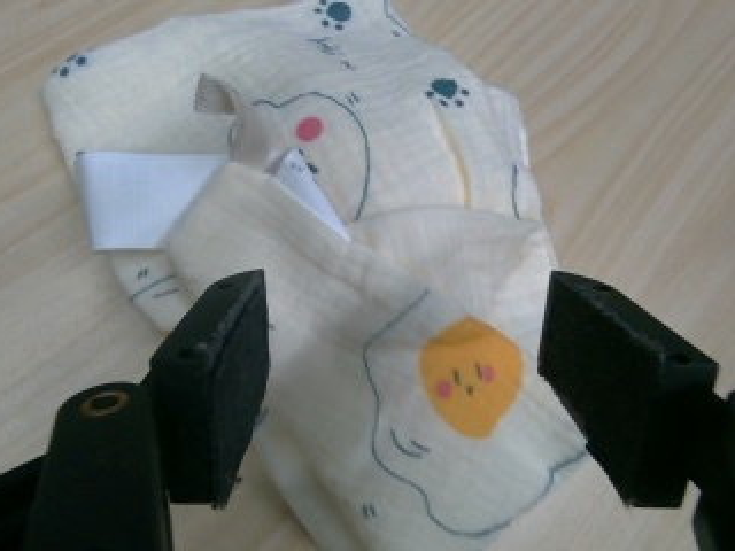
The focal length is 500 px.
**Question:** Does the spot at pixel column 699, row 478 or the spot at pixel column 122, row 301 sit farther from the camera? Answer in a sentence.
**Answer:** The spot at pixel column 122, row 301 lies farther out.

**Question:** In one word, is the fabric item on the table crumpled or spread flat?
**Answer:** Crumpled

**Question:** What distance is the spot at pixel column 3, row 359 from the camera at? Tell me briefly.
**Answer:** 14.9 centimetres, roughly.

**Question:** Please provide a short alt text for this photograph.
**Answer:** Patterned cream cloth between black gripper jaws

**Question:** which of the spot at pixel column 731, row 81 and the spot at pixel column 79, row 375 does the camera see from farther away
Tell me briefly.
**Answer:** The spot at pixel column 731, row 81.

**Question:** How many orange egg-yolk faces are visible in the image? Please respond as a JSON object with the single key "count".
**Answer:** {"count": 1}

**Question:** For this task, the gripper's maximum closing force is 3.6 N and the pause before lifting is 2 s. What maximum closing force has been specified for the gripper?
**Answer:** 3.6 N

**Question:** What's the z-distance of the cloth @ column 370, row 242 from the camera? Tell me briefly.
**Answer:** 14.5 centimetres from the camera.

